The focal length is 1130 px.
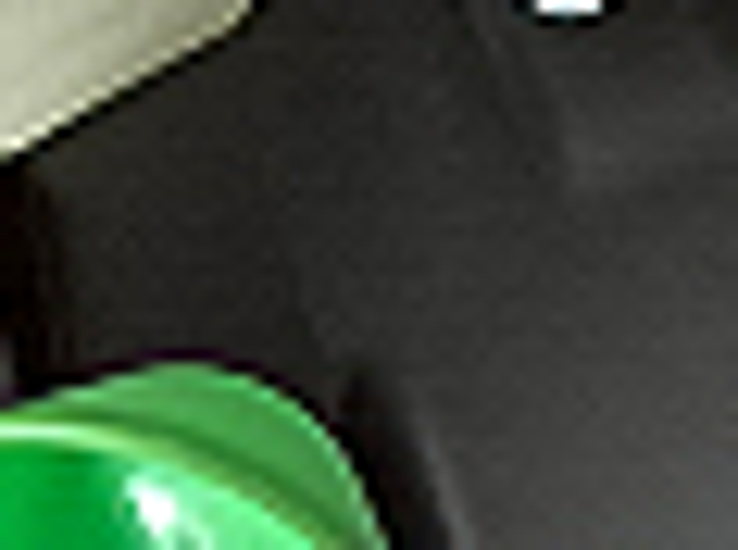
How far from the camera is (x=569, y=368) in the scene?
18.80 inches

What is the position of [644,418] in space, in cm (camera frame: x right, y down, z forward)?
(10.8, 5.7, 46.6)

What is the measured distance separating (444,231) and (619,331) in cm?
8.5

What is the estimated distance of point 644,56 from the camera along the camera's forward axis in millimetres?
466

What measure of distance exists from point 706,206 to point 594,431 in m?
0.100

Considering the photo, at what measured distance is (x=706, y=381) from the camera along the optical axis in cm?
45.6

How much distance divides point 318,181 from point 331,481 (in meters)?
0.354

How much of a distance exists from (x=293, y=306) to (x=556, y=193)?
150 mm

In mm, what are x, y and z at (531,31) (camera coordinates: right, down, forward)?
(67, -103, 483)

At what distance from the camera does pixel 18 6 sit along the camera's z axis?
0.935 metres

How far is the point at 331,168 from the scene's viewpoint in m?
0.519

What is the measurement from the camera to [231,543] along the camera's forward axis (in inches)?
6.33

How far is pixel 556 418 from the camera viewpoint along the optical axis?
0.479m

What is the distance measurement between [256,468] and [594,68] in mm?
349

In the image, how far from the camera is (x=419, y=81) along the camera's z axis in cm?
50.3

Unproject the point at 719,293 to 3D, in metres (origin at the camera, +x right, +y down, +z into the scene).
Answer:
(0.134, 0.007, 0.455)

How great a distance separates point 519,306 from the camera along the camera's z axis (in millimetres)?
485

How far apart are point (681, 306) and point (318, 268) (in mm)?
158
